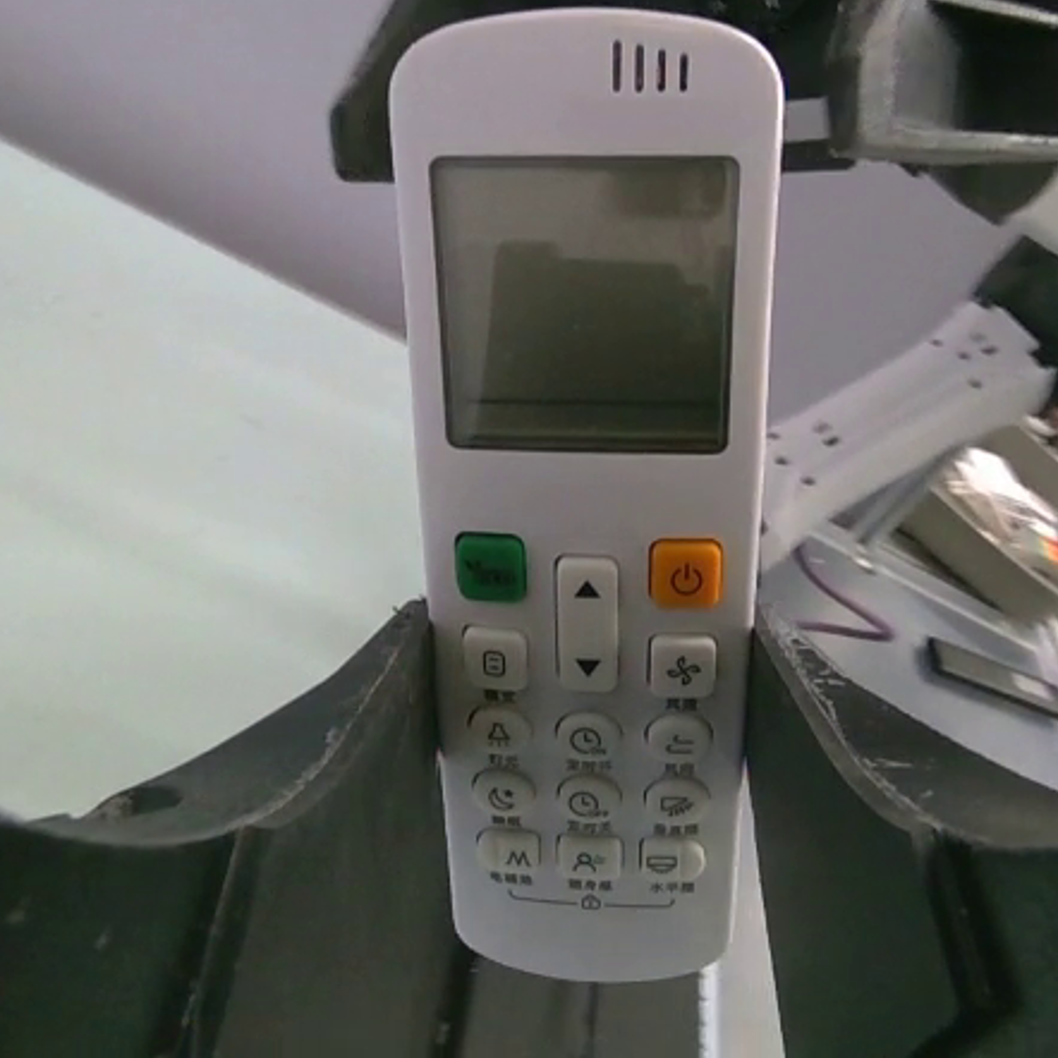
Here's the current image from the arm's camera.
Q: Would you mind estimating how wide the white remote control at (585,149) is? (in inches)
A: 1.7
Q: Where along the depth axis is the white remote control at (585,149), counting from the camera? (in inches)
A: 4.2
